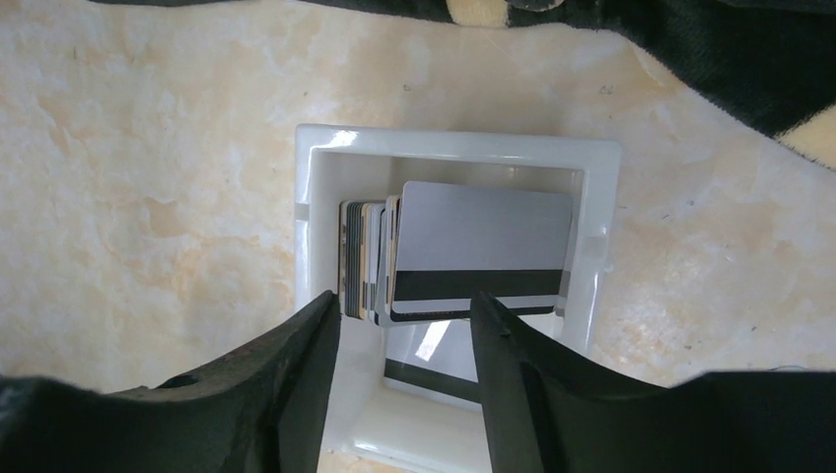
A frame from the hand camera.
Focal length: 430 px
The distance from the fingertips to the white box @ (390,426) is 5 in.
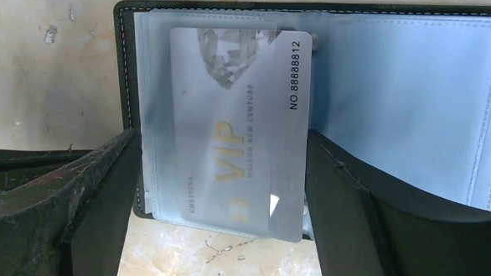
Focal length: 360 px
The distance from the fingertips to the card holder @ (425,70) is 3 in.
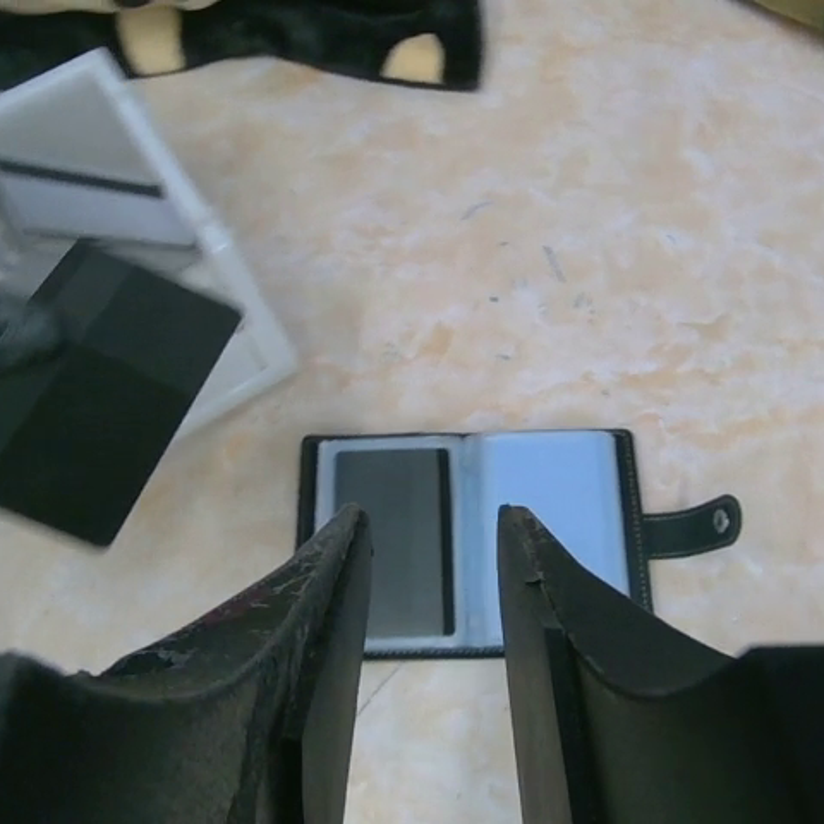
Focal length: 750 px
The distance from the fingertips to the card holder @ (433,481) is 8 in.
